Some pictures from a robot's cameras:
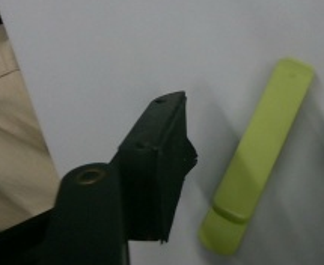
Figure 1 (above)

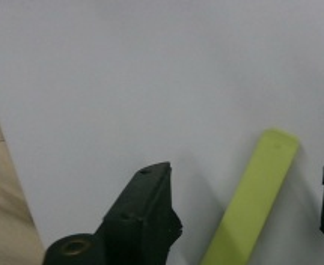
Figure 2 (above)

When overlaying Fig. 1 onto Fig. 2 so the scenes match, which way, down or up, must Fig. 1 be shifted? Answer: down
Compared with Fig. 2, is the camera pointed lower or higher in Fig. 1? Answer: lower
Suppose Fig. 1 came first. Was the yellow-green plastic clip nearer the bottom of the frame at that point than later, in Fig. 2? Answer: no
